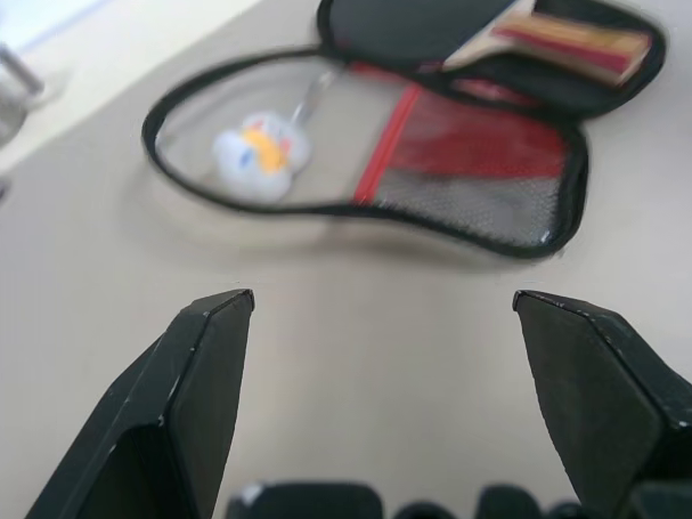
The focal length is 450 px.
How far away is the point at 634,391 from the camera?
0.06 meters

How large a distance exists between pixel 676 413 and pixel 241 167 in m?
0.21

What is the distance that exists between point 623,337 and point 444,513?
4.0cm

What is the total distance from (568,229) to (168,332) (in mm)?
186

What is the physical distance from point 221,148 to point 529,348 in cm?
18.9

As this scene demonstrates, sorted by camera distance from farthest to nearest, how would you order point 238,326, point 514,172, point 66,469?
point 514,172
point 238,326
point 66,469

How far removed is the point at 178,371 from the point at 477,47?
29.4 cm

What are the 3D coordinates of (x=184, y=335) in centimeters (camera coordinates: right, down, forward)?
(-2.6, 1.2, 7.2)

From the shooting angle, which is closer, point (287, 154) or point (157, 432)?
point (157, 432)

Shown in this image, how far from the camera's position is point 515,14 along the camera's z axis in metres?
0.30

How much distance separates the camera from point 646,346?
69mm

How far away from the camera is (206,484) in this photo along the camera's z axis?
2.68 inches

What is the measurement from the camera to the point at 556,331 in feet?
0.28

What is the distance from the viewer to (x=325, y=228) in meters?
0.23

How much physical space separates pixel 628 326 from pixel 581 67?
0.809 feet

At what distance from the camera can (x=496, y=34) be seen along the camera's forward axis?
0.953 feet

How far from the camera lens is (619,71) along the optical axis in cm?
25.2

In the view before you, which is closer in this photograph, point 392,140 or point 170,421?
point 170,421

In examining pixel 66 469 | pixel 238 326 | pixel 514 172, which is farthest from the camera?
pixel 514 172

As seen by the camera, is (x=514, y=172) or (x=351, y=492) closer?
(x=351, y=492)

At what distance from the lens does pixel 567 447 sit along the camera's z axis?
0.08m

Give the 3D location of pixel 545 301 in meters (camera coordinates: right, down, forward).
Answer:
(0.041, 0.009, 0.093)

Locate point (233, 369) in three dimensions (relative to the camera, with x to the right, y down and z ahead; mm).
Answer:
(-21, 21, 84)
